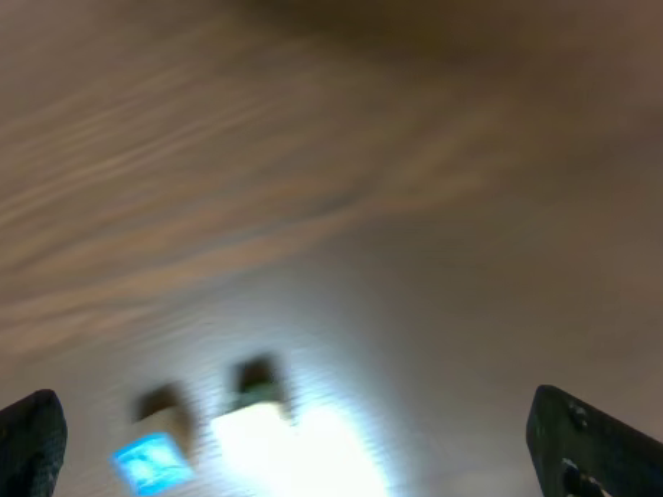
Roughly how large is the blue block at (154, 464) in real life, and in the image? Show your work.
True span ~ 3.5 cm
Edge pixels: (125, 480), (179, 451)
Apparent span = sqrt((179 - 125)**2 + (480 - 451)**2) = 61 px
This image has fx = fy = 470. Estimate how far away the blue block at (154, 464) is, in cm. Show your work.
Depth = focal length * true span / apparent span = 470 * 3.5 / 61 = 27.0 cm
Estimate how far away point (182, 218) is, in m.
0.26
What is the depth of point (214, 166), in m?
0.26
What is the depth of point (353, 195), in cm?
25.9
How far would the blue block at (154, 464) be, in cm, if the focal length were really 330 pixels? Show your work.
Depth = focal length * true span / apparent span = 330 * 3.5 / 61 = 18.9 cm
